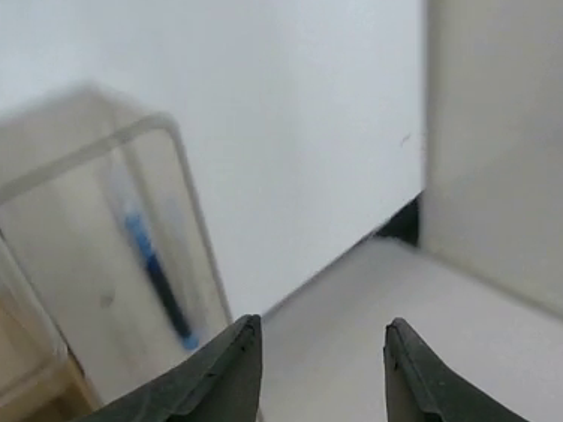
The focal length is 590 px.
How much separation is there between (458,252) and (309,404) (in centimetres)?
19.9

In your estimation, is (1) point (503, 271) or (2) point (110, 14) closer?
(2) point (110, 14)

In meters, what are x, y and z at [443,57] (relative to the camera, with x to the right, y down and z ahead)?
(0.121, -0.114, 0.434)

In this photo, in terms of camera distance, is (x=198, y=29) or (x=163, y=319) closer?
(x=198, y=29)

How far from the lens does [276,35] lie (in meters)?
0.340

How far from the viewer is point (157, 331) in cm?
36.4

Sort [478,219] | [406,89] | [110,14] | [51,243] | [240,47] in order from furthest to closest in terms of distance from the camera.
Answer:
[478,219] > [406,89] > [240,47] > [51,243] > [110,14]

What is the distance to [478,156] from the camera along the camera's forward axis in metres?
0.452

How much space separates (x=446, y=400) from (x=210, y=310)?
311mm

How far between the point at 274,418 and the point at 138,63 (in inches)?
10.37

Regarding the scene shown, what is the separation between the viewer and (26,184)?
0.277 metres

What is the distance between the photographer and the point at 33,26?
0.256 metres

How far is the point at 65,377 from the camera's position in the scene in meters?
0.320

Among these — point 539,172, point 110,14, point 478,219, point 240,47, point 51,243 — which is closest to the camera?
point 110,14

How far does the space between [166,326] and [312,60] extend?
7.32 inches

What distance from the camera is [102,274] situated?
321 mm

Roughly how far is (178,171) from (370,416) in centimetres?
22.1

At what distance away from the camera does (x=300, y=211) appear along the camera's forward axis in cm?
41.3

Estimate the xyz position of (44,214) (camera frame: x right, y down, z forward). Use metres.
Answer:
(-0.110, 0.002, 0.288)

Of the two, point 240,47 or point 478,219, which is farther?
point 478,219

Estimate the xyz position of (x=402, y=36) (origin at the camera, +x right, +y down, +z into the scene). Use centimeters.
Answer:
(8.4, -12.1, 41.2)

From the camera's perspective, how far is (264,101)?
353 mm

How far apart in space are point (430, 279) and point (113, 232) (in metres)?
0.304
